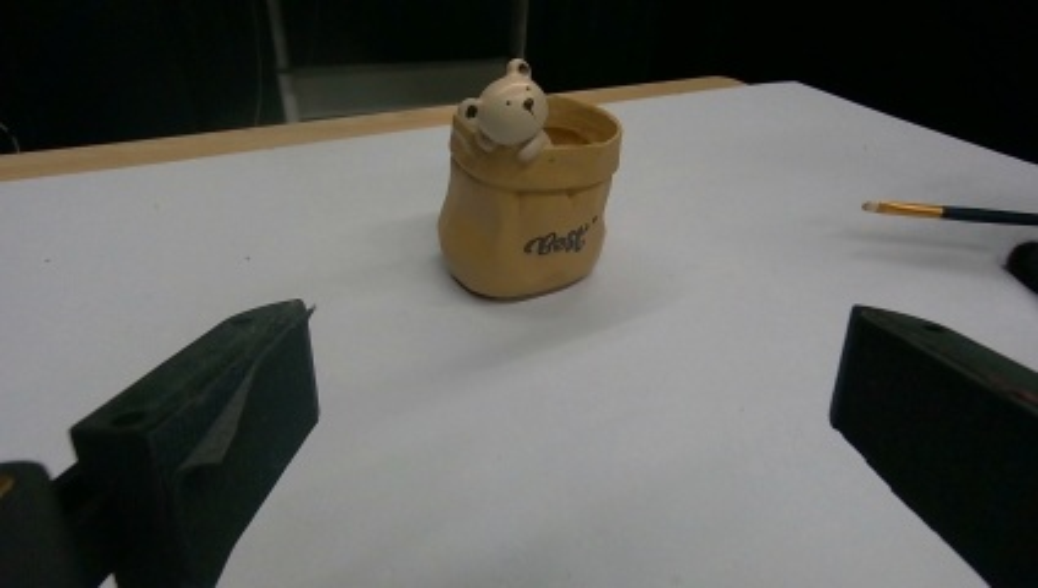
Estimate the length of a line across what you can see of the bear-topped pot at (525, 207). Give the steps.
Actual size ~ 7.2 cm
Opposite edges: (448, 185), (603, 208)
Size in pixels = sqrt((603 - 448)**2 + (208 - 185)**2) = 157 px
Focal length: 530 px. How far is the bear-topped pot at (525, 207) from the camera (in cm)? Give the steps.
Depth = focal length * actual size / size in pixels = 530 * 7.2 / 157 = 24.3 cm
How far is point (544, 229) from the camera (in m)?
0.234
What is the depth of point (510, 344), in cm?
23.4
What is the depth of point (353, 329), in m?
0.234
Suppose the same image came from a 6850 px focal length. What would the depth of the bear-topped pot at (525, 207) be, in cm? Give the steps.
Depth = focal length * actual size / size in pixels = 6850 * 7.2 / 157 = 314.1 cm
